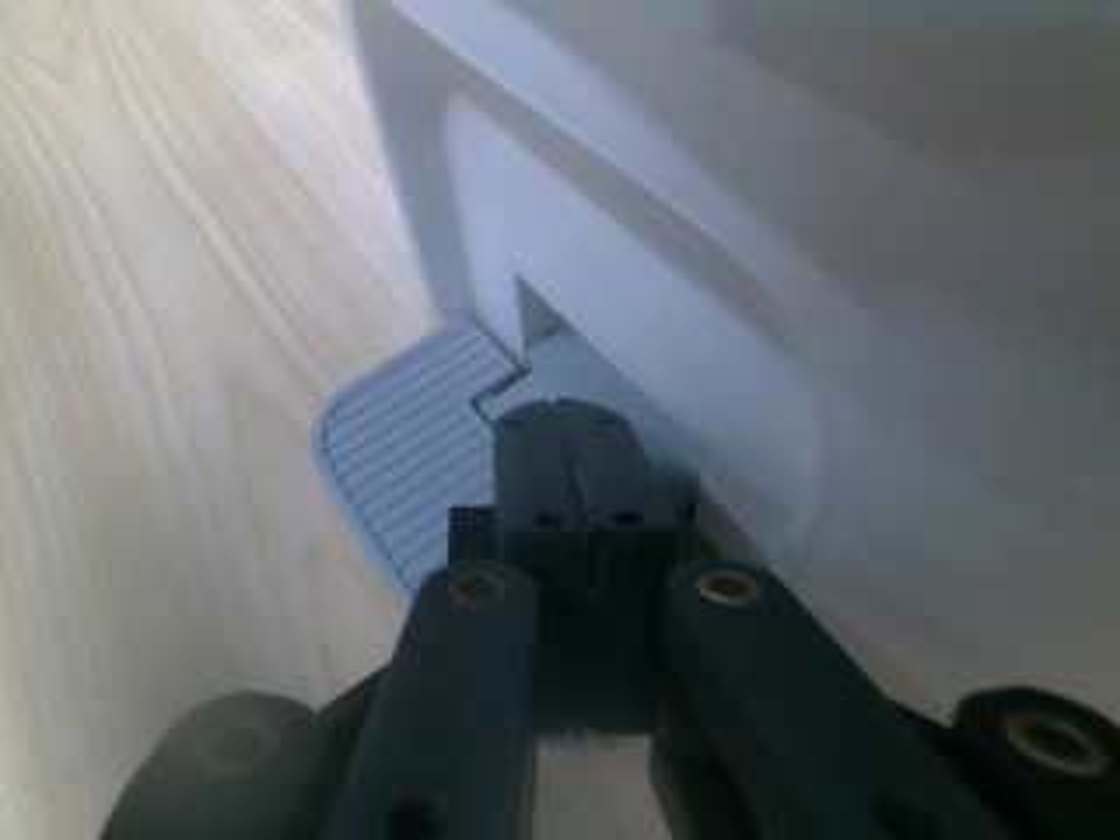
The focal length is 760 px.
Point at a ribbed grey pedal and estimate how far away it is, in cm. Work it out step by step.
Position in the image: (404, 456)
Opposite edges: (351, 518), (510, 359)
Span in the image = √((510 - 351)² + (518 - 359)²) = 225 px
Actual span ≈ 3.9 cm
Distance from the camera = focal length · actual span / span in the image = 760 · 3.9 / 225 = 13.2 cm
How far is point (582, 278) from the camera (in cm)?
10.8
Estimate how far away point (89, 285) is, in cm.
17.2
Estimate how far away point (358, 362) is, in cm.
15.3
